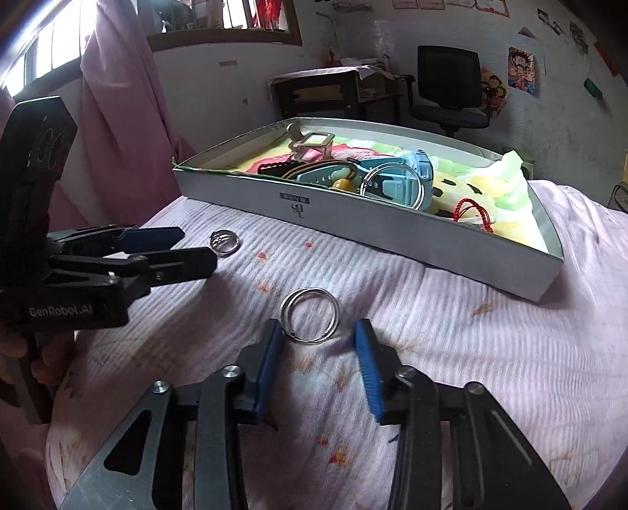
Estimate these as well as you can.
### Give me the depth of point (291,433).
a) 0.7 inches b) 1.5 inches c) 0.4 inches d) 3.1 inches
d

### Of the two, point (242,430) and point (235,71), which one is farther back?
a) point (242,430) b) point (235,71)
b

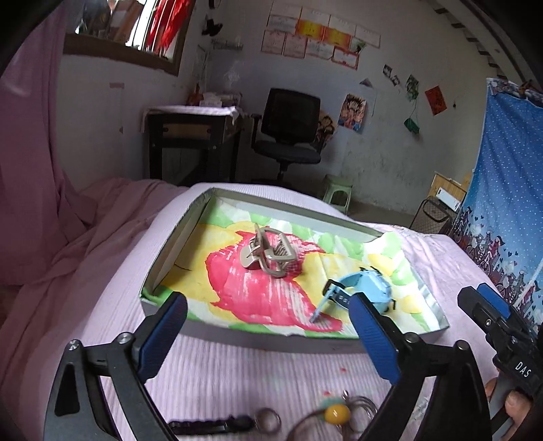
### Give me the depth of point (195,158).
a) 150.9 inches b) 99.8 inches c) 66.1 inches d) 43.7 inches
c

### Of the two, point (244,247) and point (419,255), which one is farther back?
a) point (244,247) b) point (419,255)
b

